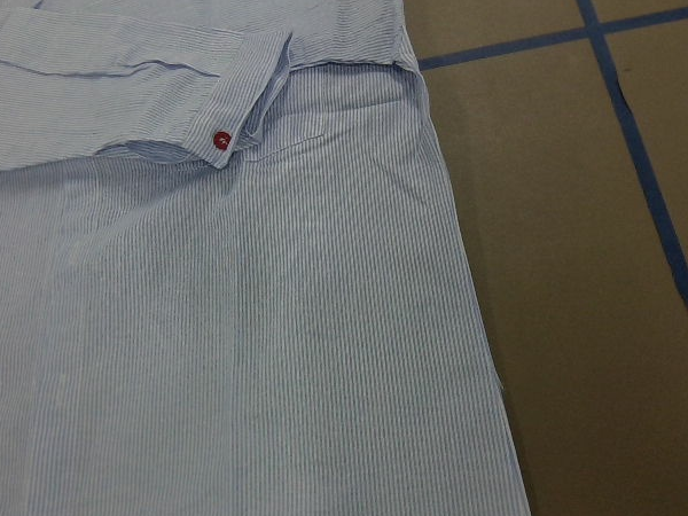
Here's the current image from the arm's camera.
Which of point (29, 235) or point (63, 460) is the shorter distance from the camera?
Point (63, 460).
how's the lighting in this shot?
it's fairly dim, with the brown surface on the right looking especially dark.
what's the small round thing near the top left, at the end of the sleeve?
it's a red button.
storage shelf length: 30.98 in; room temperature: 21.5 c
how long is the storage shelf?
the storage shelf is 30.98 in long.
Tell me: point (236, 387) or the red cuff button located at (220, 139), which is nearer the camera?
Point (236, 387) sits closer.
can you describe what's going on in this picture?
a striped blue and white garment, likely a shirt, is laid out on a flat brown surface with one sleeve folded across it. dark blue lines cross on the brown surface at the right.
